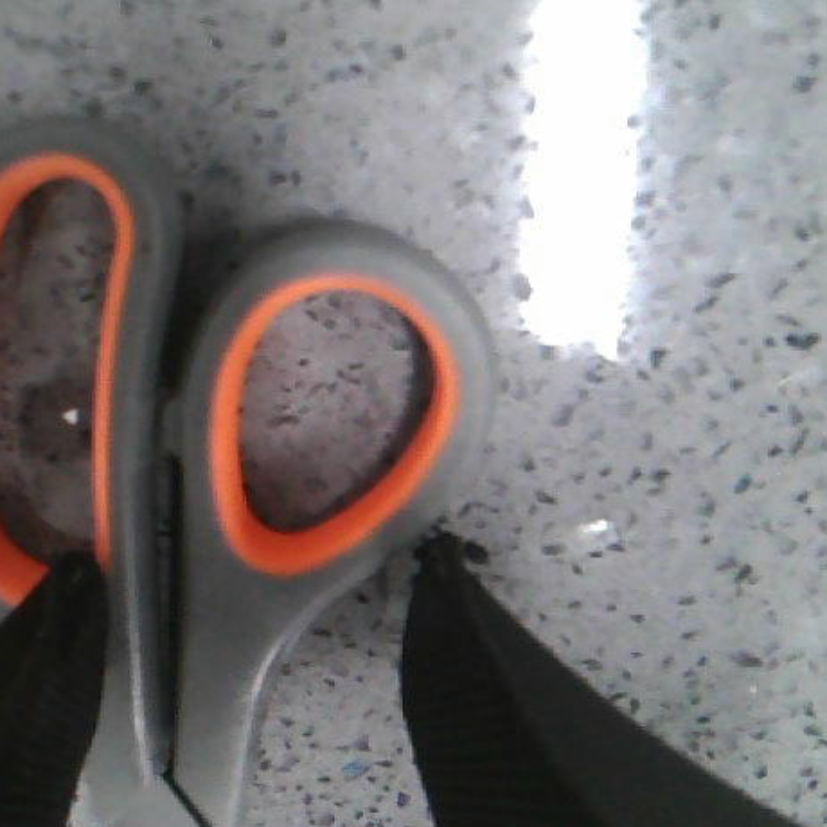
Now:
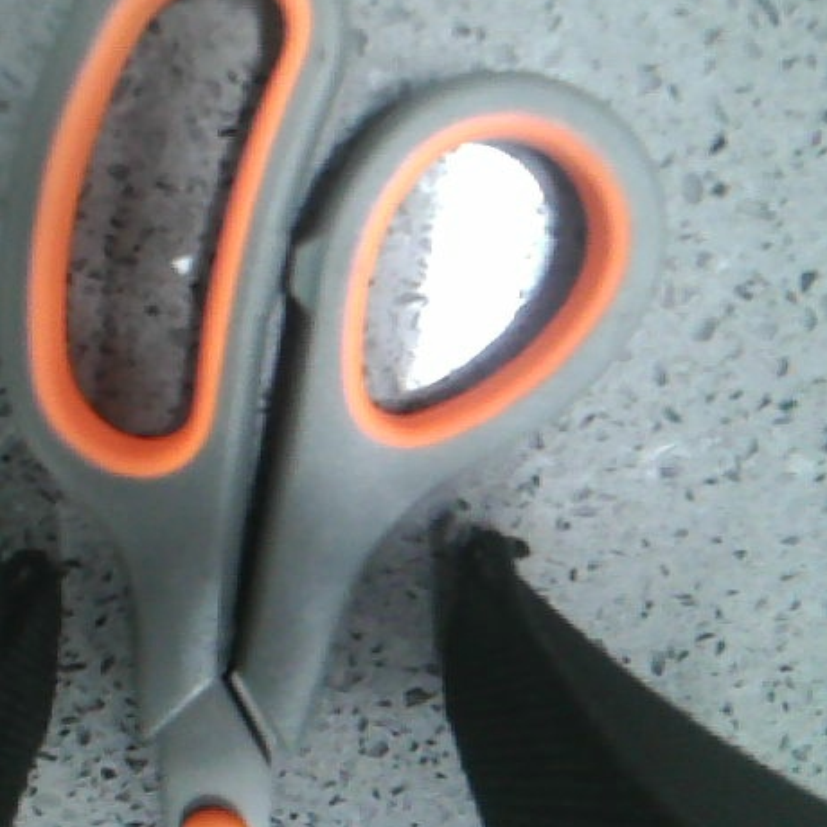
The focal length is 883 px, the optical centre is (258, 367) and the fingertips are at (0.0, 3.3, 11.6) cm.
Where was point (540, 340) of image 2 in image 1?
[402, 459]
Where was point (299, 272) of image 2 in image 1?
[167, 429]
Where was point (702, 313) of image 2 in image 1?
[556, 400]
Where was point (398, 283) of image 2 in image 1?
[266, 408]
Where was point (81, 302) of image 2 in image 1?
out of view
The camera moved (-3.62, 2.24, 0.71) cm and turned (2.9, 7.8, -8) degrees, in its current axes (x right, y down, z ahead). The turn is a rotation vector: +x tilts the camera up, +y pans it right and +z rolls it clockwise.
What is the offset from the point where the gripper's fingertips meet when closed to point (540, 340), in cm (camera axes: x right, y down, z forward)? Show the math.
Match in image 1: (402, 459)
Lens distortion: small
Corrected for the turn = (402, 459) rotated by (-2.9, -7.8, 8) degrees = (264, 514)
Parallax in x = 264 - 540 = -276 px
Pixels from centre = 264 - 258 = 6 px
Depth = (focal length · move right - pixels from centre · move ahead) / parallax = (883 · (-3.62) - 6 · 0.71) / (-276) = (-3196.46 - 4.26) / (-276) = -3200.72 / (-276) = 11.6 cm
Right of the camera = (x - centre x) · depth / focal length = (540 - 258) · 11.6 / 883 = 3.7 cm
Down from the camera = (y - centre y) · depth / focal length = (340 - 367) · 11.6 / 883 = -0.4 cm
Offset = (right, down, depth) - fingertips = (3.7, -0.4, 11.6) - (0.0, 3.3, 11.6) = (3.7, -3.7, 0.0) cm
Is that point where the fingertips would close? no
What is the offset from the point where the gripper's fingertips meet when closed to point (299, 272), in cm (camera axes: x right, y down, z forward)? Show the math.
Match in image 1: (167, 429)
Lens distortion: small
Corrected for the turn = (167, 429) rotated by (-2.9, -7.8, 8) degrees = (31, 454)
Parallax in x = 31 - 299 = -268 px
Pixels from centre = 31 - 258 = -227 px
Depth = (focal length · move right - pixels from centre · move ahead) / parallax = (883 · (-3.62) - (-227) · 0.71) / (-268) = (-3196.46 - (-161.17)) / (-268) = -3035.29 / (-268) = 11.3 cm
Right of the camera = (x - centre x) · depth / focal length = (299 - 258) · 11.3 / 883 = 0.5 cm
Down from the camera = (y - centre y) · depth / focal length = (272 - 367) · 11.3 / 883 = -1.2 cm
Offset = (right, down, depth) - fingertips = (0.5, -1.2, 11.3) - (0.0, 3.3, 11.6) = (0.5, -4.5, -0.3) cm
Is that point where the fingertips would close? no
